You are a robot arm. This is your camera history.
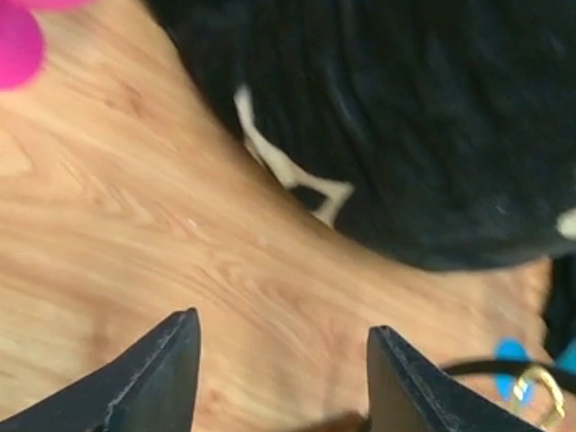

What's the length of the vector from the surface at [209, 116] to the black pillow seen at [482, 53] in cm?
23.2 cm
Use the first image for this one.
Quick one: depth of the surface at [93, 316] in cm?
39.9 cm
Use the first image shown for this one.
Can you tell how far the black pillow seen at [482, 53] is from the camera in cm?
34.3 cm
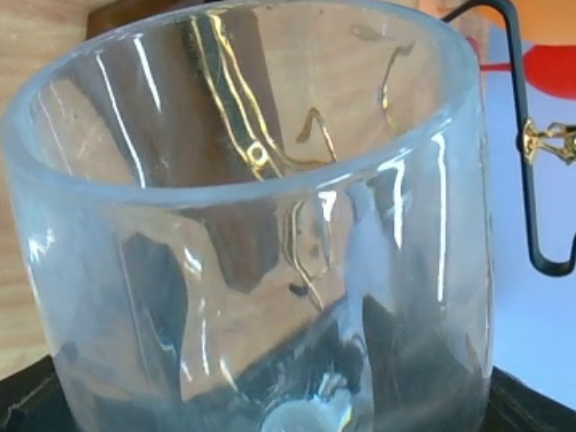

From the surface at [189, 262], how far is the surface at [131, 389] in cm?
2.3 cm
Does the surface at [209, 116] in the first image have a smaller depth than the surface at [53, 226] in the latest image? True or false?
false
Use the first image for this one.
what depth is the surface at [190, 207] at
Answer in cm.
47.0 cm
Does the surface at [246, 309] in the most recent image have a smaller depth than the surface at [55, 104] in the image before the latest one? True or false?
true
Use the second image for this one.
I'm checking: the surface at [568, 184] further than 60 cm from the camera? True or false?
true
